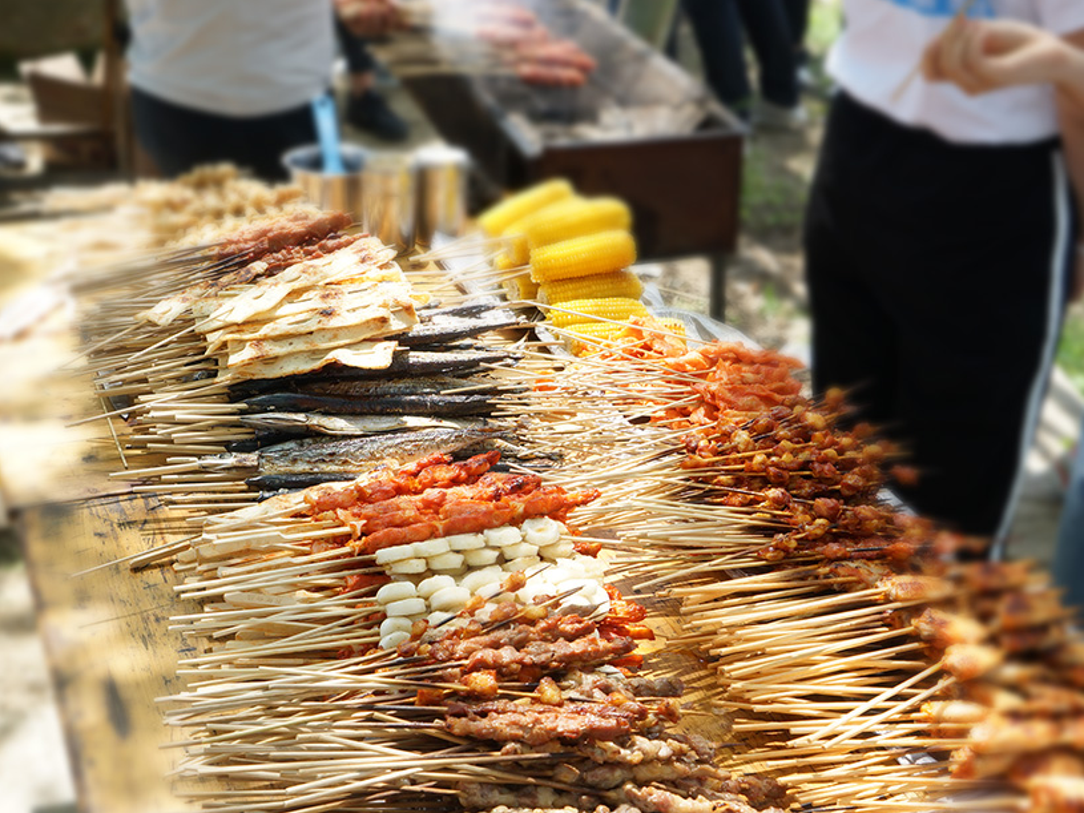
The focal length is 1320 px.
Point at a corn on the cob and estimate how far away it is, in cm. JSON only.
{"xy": [583, 256], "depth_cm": 144.2}
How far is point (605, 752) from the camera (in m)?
1.257
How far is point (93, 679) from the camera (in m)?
1.299
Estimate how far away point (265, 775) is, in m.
1.219
